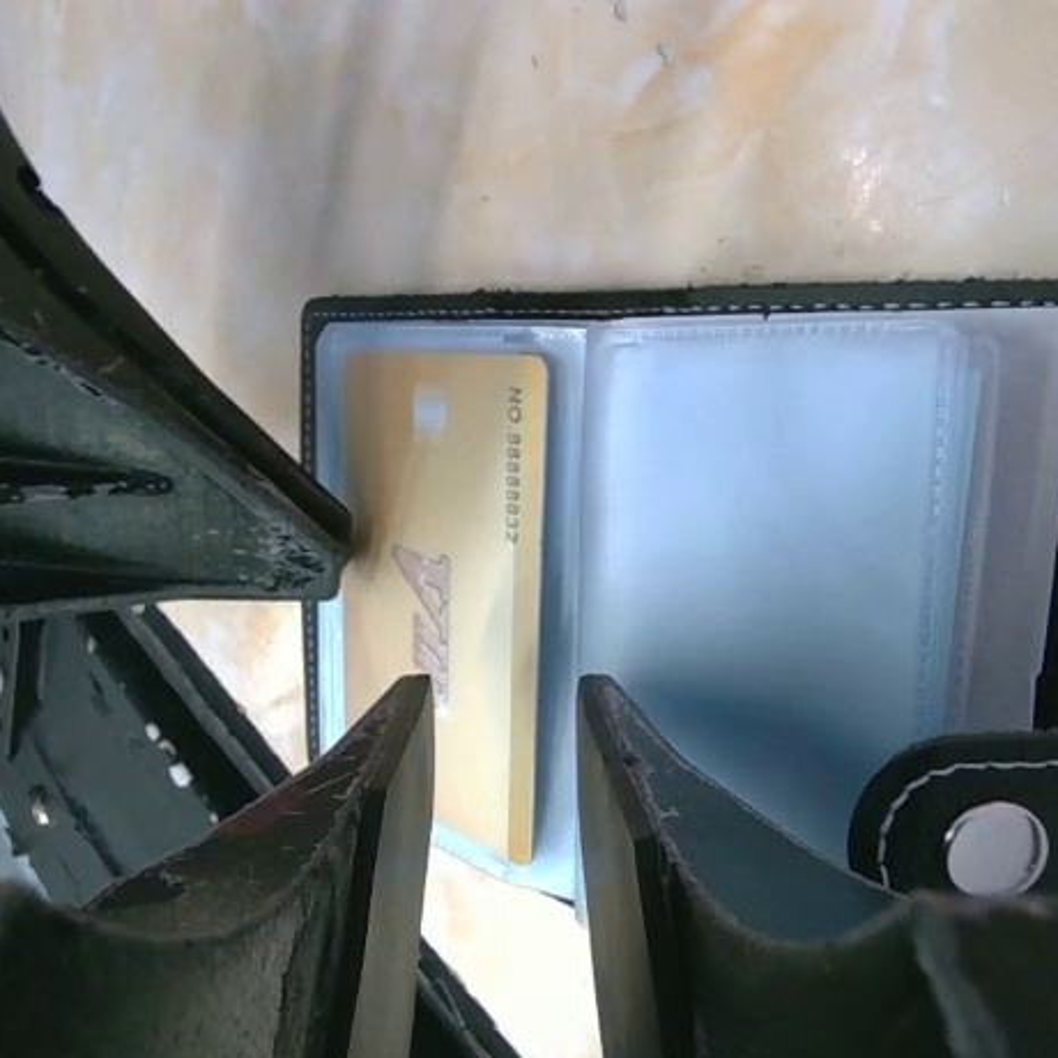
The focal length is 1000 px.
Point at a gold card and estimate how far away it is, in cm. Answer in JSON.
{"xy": [447, 408], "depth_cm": 16.8}
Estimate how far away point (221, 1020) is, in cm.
4.7
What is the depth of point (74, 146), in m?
0.28
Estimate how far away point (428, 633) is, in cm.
18.0
